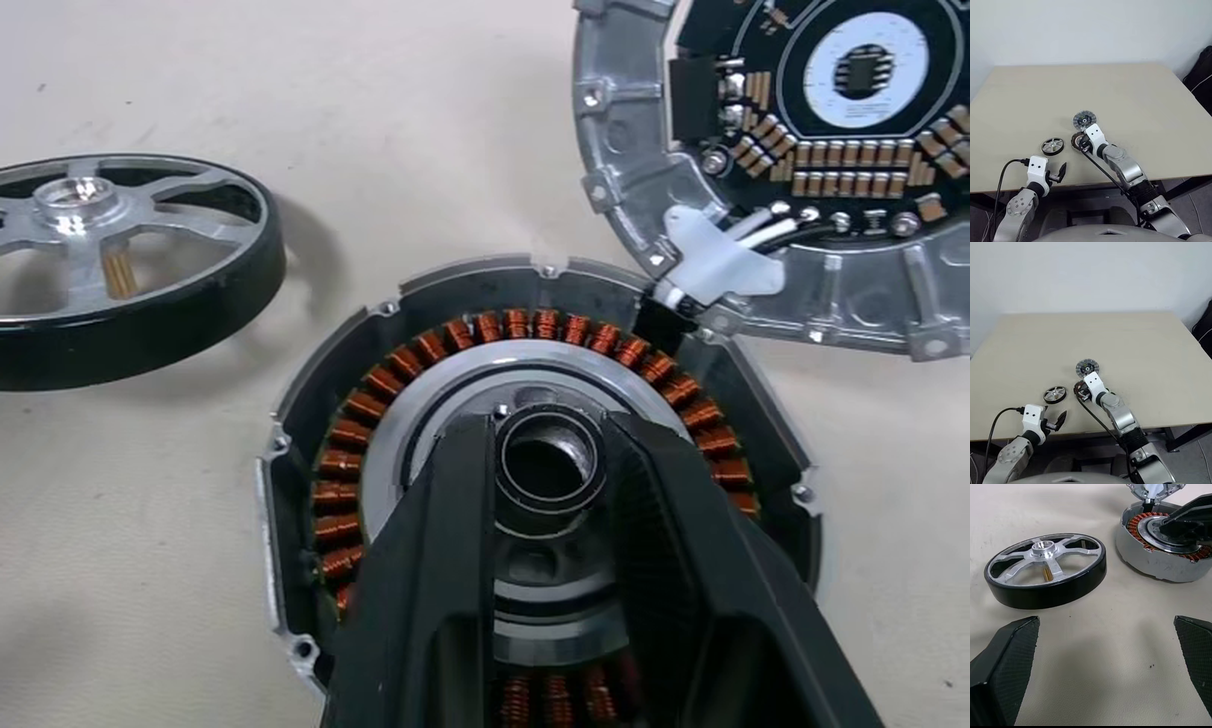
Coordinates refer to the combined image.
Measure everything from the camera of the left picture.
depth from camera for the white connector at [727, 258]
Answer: ~11.2 centimeters
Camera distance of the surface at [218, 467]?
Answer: ~13.0 centimeters
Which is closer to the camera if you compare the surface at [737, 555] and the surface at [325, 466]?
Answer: the surface at [737, 555]
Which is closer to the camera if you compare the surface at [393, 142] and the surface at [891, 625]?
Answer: the surface at [891, 625]
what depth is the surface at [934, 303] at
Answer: ~9.9 centimeters
